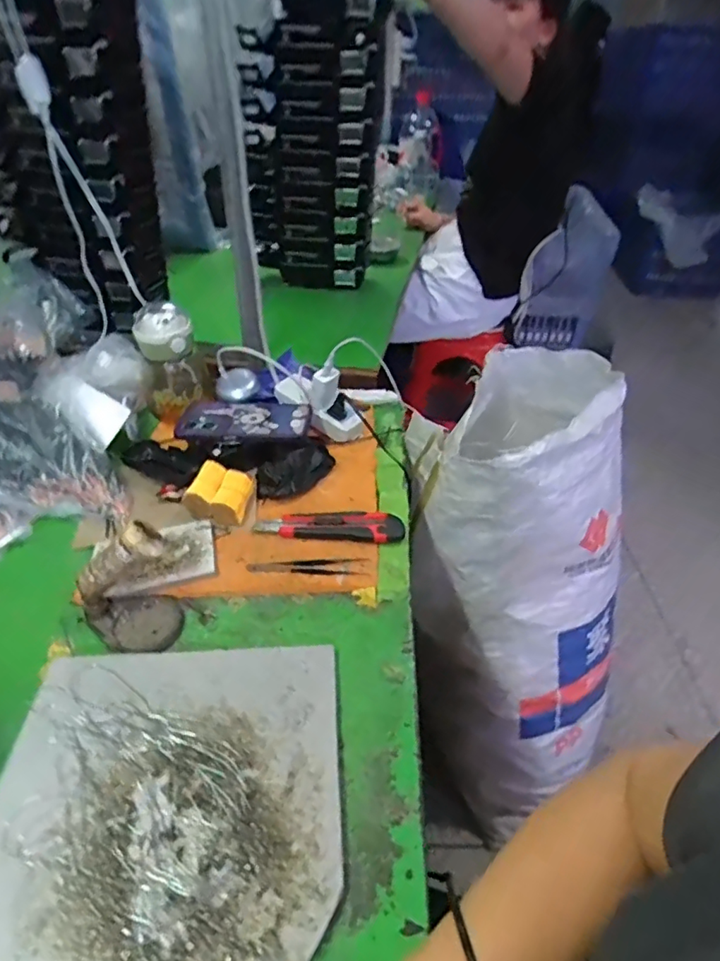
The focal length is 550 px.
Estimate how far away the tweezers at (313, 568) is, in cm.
56.8
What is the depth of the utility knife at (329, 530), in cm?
61.0
